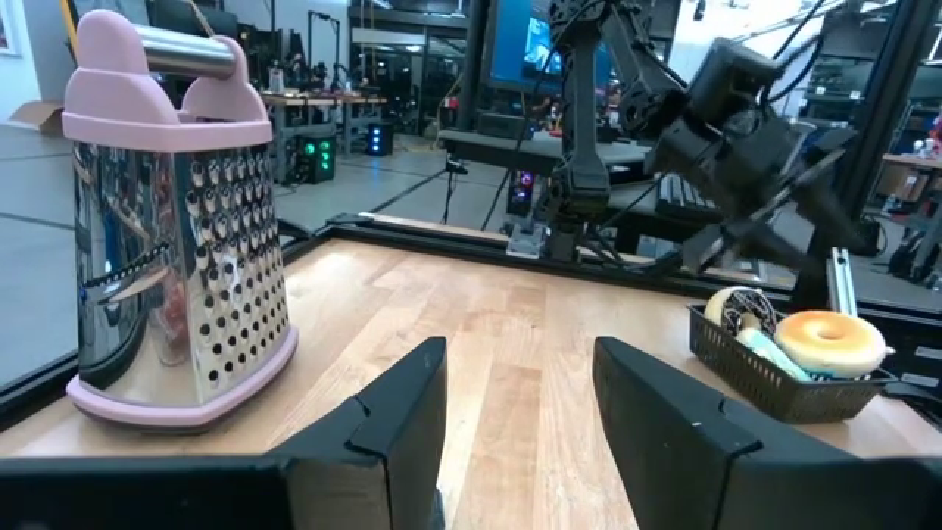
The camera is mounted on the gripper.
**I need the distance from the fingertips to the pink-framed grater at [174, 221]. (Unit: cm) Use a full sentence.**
The gap between the jaw tips and the pink-framed grater at [174, 221] is about 26.2 cm.

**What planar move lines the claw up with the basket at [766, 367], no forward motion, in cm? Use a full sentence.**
For a straight-on approach to the basket at [766, 367], shift the end effector 25.8 cm to the right and 17.8 cm down.

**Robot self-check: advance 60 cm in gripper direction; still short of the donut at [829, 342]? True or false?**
false

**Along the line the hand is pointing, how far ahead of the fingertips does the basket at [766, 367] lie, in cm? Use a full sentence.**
Along the tool axis, the basket at [766, 367] sits beyond the tool tip by 28.5 cm.

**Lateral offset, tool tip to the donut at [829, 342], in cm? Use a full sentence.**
Taken left-right from the claw, the donut at [829, 342] is located 30.8 cm to the right.

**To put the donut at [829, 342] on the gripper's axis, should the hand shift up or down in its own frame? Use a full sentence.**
In the gripper's frame, the vertical direction toward the donut at [829, 342] is down.

